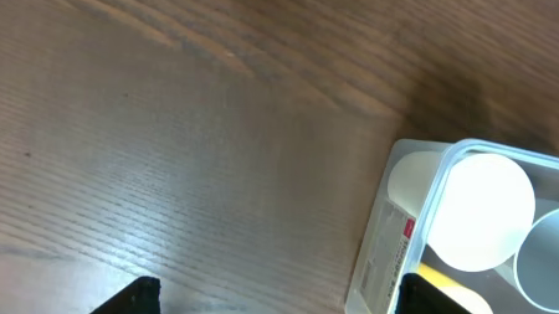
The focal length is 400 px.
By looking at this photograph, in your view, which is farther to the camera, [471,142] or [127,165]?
[127,165]

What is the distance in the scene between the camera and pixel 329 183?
336 millimetres

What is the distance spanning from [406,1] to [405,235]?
0.184m

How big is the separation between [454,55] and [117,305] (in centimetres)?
33.3

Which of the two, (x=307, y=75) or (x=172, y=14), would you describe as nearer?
(x=172, y=14)

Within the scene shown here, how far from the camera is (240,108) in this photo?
0.313m

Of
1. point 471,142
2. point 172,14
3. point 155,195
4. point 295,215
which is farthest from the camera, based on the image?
point 295,215

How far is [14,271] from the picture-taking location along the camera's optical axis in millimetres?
304

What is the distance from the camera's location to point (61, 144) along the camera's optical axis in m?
0.295

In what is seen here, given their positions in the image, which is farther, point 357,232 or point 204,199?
point 357,232

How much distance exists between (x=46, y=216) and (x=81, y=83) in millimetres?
105

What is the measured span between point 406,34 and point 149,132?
0.714 ft

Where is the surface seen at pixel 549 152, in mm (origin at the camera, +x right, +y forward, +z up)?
(243, 365, 5)

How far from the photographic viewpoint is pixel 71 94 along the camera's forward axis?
291mm

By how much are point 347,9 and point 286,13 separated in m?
0.048

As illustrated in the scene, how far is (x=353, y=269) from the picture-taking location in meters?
0.353

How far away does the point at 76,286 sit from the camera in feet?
1.031

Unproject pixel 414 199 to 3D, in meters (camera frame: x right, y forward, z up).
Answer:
(0.091, 0.276, -0.029)

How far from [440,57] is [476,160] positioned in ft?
0.370

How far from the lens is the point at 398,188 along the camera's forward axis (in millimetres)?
312

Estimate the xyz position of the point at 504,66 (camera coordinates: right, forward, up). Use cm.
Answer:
(19.2, 34.5, 7.7)

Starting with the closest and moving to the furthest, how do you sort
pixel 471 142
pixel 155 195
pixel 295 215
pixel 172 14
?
pixel 471 142
pixel 172 14
pixel 155 195
pixel 295 215

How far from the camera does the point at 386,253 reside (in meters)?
0.295
